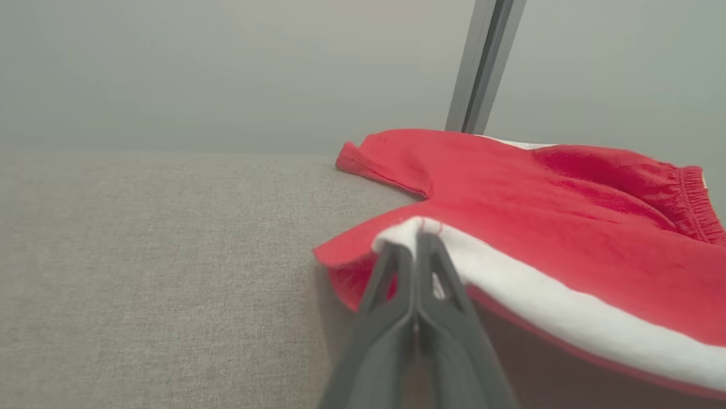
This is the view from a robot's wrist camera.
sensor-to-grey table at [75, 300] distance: 20 cm
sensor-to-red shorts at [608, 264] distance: 22 cm
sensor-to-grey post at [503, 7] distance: 57 cm
